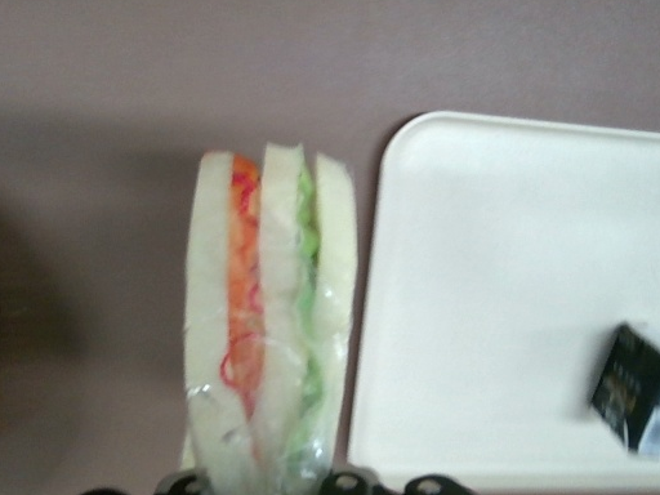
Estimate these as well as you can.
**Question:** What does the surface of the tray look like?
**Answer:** It is plain white and smooth, with no obvious pattern.

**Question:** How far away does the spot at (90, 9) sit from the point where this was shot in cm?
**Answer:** It's 27.1 centimetres away.

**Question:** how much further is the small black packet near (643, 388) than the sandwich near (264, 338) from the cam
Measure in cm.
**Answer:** Close to 18.2 centimetres.

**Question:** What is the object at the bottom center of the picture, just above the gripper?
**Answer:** It is a sandwich in clear plastic wrap.

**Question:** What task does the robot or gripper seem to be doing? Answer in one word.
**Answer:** Grasping

